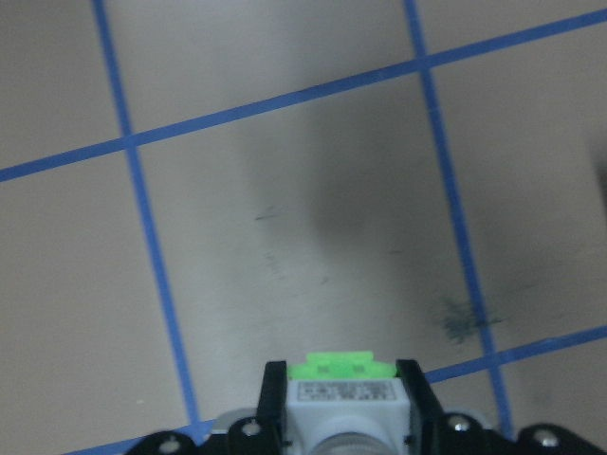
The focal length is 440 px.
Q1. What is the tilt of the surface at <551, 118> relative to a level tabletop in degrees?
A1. About 0 degrees.

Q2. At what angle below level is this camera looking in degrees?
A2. About 87 degrees.

